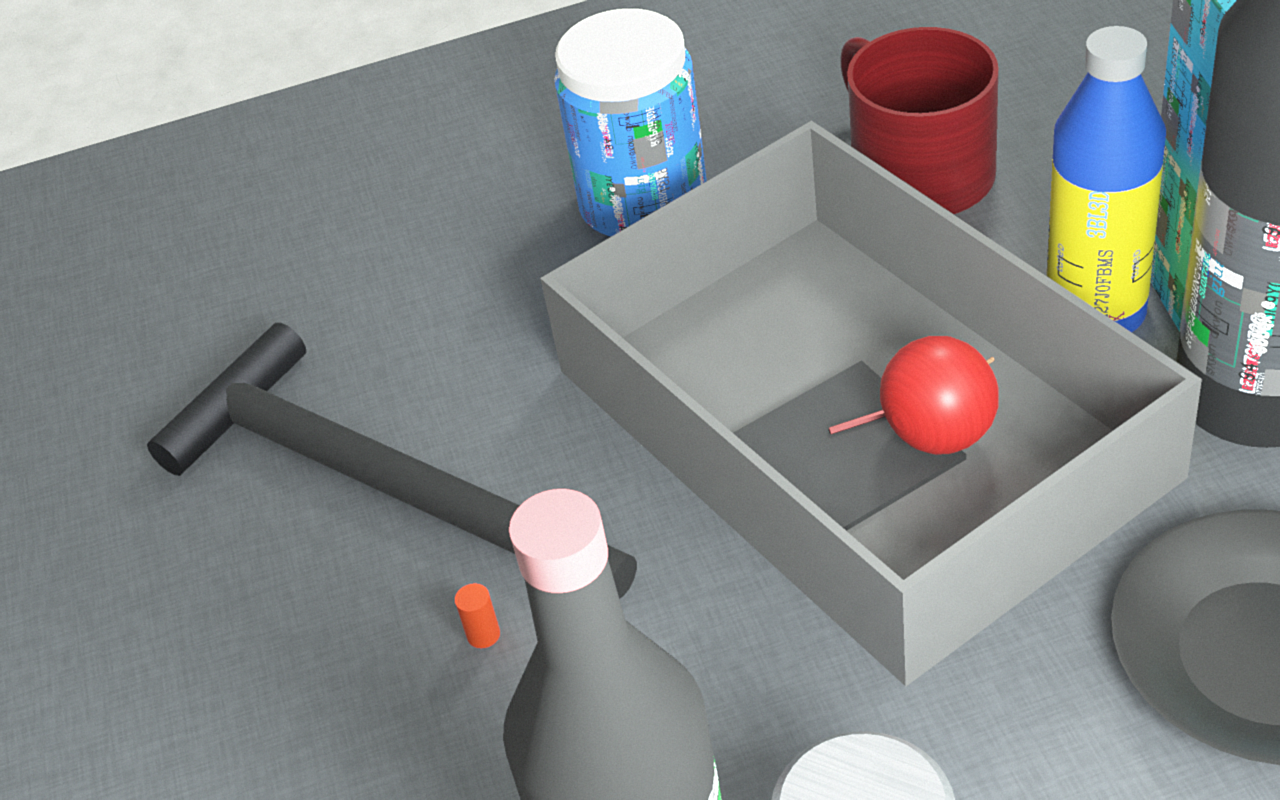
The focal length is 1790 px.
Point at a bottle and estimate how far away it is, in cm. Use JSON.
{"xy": [1107, 181], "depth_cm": 94.4}
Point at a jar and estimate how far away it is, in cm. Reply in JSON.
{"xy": [628, 116], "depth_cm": 106.1}
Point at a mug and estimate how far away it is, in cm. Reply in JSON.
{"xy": [926, 83], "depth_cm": 115.0}
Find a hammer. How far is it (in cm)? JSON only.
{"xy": [334, 446], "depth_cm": 101.2}
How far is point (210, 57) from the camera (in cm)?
252.9
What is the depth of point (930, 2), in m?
1.28
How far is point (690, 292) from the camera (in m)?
1.09
